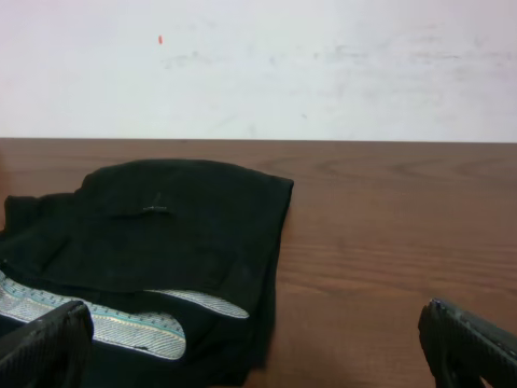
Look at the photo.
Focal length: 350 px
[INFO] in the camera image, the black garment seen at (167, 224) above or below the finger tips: above
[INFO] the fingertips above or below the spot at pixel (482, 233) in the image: below
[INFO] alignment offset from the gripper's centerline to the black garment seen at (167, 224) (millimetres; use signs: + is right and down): -82, 94
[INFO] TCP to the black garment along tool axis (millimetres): 206
